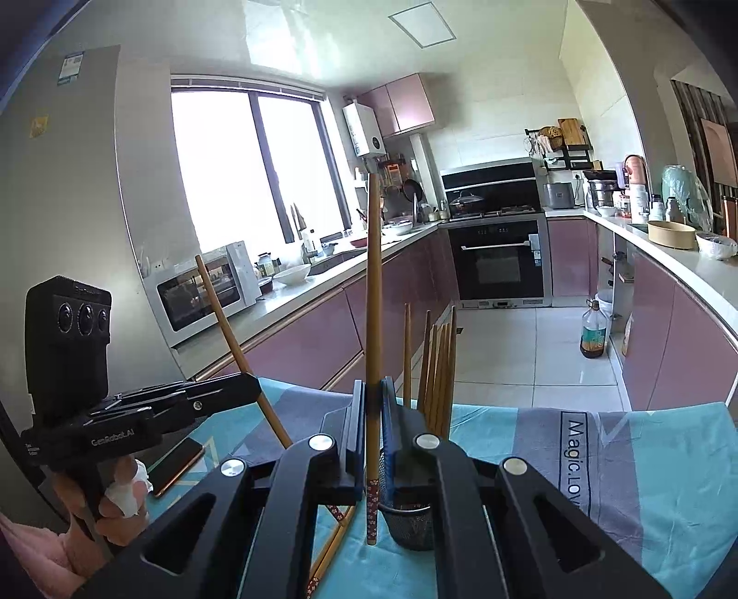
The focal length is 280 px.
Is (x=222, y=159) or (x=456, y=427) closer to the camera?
(x=456, y=427)

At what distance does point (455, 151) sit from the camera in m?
2.310

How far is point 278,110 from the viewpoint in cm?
165.4

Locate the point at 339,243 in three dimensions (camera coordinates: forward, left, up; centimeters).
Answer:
(193.8, 21.6, 53.0)

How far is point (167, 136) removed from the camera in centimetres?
90.1

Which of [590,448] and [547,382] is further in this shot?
[547,382]

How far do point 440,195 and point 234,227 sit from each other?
76.88 inches

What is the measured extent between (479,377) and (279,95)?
246.0 cm

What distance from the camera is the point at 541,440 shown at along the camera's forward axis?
28.1 cm

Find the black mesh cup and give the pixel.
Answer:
(408,525)

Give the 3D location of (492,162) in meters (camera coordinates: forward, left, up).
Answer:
(2.097, -1.101, 1.406)

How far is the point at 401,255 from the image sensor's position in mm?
1688

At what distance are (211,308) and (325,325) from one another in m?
0.443

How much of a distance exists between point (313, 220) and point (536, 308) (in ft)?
6.363

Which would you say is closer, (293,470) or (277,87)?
(293,470)

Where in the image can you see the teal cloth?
[655,484]

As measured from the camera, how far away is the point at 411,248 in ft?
5.923

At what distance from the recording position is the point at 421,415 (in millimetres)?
95

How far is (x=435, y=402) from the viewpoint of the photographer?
0.235 metres
